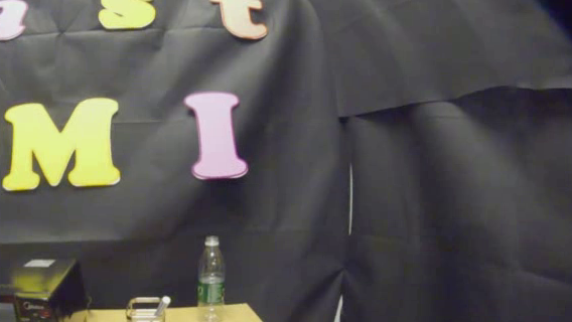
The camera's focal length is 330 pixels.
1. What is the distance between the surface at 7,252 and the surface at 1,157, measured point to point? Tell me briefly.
Roughly 333 millimetres.
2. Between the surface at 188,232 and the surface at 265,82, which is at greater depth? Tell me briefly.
Probably the surface at 265,82.
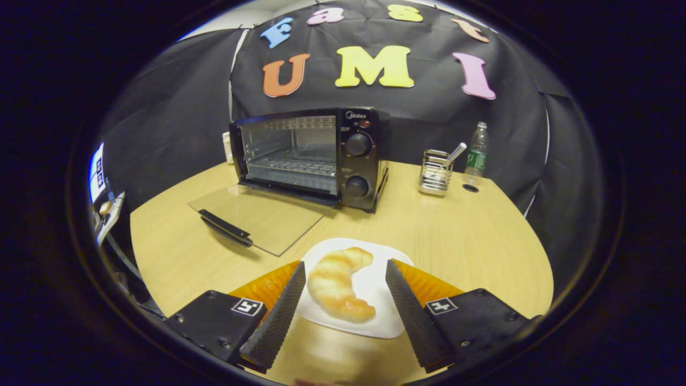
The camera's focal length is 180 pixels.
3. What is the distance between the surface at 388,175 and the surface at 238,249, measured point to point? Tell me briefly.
Roughly 439 millimetres.
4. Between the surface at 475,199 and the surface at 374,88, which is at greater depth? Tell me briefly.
Probably the surface at 374,88.
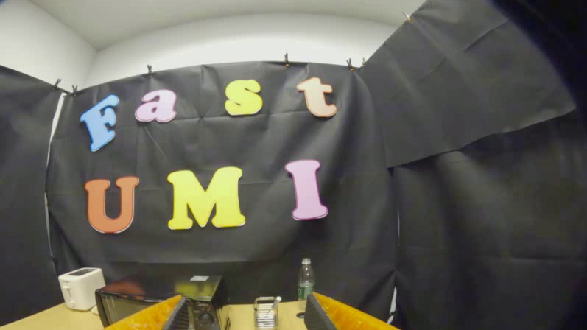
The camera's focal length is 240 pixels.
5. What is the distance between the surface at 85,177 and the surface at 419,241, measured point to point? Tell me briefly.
Roughly 1721 millimetres.
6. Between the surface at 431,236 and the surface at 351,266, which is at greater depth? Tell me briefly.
Probably the surface at 351,266.
